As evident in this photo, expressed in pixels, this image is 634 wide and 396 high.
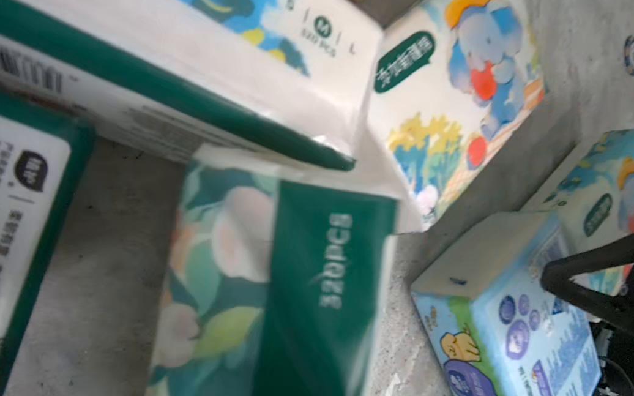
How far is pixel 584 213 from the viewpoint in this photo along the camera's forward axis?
27.5cm

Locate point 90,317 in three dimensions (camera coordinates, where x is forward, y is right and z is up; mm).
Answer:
(181, -92, -47)

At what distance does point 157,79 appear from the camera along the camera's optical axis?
112mm

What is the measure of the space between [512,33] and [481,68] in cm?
3.5

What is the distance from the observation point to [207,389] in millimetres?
102

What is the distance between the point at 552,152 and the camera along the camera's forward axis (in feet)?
1.153

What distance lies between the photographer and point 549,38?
351 millimetres

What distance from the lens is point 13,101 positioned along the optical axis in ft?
0.403

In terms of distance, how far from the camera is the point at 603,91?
40.0 centimetres

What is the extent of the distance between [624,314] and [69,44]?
285mm

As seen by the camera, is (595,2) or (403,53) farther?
(595,2)

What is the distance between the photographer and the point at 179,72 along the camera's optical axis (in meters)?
0.113

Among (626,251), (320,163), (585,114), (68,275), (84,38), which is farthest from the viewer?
(585,114)

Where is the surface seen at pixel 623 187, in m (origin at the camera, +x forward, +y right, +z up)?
(0.299, 0.243, 0.008)

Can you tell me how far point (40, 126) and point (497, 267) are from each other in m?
0.226

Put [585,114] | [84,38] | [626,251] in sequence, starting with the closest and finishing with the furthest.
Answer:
1. [84,38]
2. [626,251]
3. [585,114]

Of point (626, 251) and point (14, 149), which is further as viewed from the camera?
point (626, 251)

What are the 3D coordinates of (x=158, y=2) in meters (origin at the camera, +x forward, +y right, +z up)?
(0.111, -0.039, 0.046)

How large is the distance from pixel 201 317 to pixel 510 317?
7.61 inches

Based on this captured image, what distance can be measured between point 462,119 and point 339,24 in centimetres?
9.9

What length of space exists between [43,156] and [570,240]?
0.947 feet

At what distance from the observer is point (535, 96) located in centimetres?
24.3

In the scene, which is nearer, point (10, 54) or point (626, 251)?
point (10, 54)
